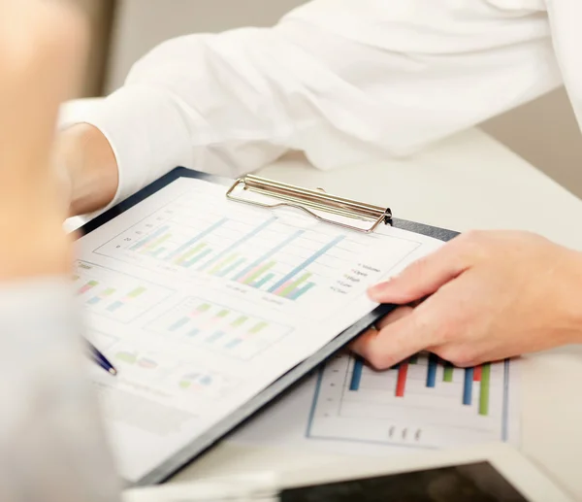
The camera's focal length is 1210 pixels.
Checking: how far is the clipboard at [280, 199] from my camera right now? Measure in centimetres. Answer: 92 centimetres
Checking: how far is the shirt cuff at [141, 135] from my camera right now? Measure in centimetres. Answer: 98 centimetres
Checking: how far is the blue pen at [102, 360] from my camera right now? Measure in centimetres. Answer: 75 centimetres
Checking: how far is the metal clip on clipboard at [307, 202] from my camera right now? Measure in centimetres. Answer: 91 centimetres
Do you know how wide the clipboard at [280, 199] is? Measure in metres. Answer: 0.24 metres
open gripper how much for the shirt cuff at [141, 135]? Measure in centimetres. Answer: 6 centimetres
